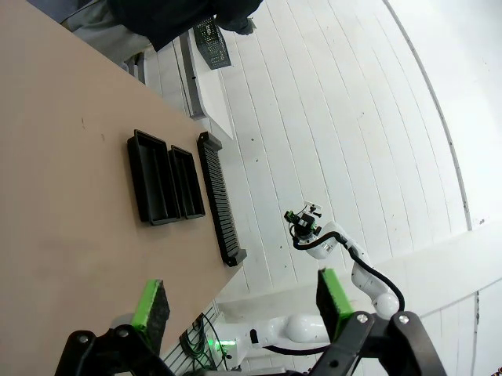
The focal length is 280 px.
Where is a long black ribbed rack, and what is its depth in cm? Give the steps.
Position in the image: (208, 144)
Edge pixels: (205, 132), (236, 265)
Apparent size = √((236 - 205)² + (265 - 132)²) = 137 px
Physical size ≈ 46.8 cm
Distance from the camera = focal length × physical size / apparent size = 280 × 46.8 / 137 = 95.6 cm
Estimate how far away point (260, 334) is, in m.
0.953
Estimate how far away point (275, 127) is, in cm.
214.7
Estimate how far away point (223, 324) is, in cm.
101.4
